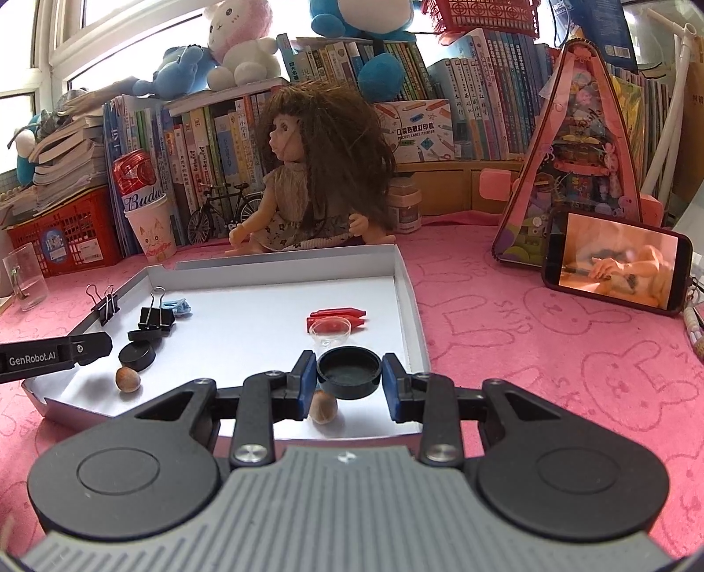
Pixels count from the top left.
**Find the distance between point (309, 333) and the camera. Report lengths in centimeters. Number only.**
26.0

**depth from camera for point (147, 466)
Report lengths in centimeters. Number only.**
4.6

**If you stretched a string from point (147, 466) straight to point (310, 219), how long would it be in centimeters? Number only.**
38.7

**Let me know the depth of point (608, 147). Report lengths in centimeters. Number only.**
23.0

**Which object, point (509, 343) or point (310, 219), has more distance to the camera?**
point (310, 219)

**What is the distance between the camera and point (339, 165) in centimeters? Number only.**
36.5

**Need depth of point (207, 171) from the camera. Report lengths in centimeters. Number only.**
50.2

**I want to know how far point (309, 333) is from point (509, 343). Report lengths in centimeters. Number only.**
15.7

